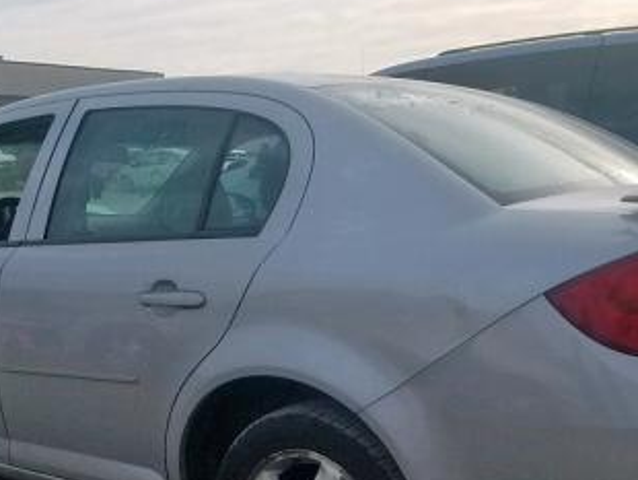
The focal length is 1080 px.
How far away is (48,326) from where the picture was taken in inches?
132

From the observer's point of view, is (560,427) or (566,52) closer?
(560,427)

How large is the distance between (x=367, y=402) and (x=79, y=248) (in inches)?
48.8

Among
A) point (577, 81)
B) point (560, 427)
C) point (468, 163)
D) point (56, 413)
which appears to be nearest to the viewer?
point (560, 427)

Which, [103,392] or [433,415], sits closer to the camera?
[433,415]

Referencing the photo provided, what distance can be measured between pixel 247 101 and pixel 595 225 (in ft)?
3.80

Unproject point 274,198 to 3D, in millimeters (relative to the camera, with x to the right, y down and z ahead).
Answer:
(-120, -110, 2948)

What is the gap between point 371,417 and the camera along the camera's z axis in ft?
8.37

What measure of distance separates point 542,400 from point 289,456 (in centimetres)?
73

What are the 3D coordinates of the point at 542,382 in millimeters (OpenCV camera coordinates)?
(492, 312, 2341)

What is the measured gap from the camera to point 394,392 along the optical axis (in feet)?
8.28

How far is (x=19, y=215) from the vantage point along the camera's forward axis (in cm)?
365

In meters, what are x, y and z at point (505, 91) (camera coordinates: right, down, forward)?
(1.11, -0.88, 6.48)

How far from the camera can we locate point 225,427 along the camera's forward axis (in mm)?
3072

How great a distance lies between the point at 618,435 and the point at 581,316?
27 cm

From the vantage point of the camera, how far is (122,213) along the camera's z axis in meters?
3.34

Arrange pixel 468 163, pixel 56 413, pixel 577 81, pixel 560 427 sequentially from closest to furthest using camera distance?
pixel 560 427 < pixel 468 163 < pixel 56 413 < pixel 577 81

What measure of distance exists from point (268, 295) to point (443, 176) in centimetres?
54

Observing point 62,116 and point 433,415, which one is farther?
point 62,116

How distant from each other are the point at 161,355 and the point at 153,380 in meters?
0.08

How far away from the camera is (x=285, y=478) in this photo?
2.83 metres

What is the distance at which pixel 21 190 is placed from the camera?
3717 millimetres

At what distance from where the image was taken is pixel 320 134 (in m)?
2.93
